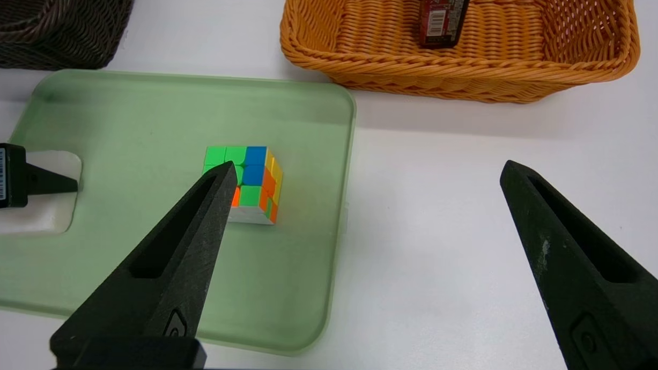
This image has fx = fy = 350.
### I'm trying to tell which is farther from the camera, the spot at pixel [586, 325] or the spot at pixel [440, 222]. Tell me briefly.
The spot at pixel [440, 222] is deeper.

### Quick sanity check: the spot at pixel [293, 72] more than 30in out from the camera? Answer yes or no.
no

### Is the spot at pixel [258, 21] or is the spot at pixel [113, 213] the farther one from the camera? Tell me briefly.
The spot at pixel [258, 21] is further.

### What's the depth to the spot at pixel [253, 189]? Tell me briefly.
12in.

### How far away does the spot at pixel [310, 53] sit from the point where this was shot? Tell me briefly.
12in.

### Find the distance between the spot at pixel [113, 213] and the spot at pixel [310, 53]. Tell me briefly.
approx 10in

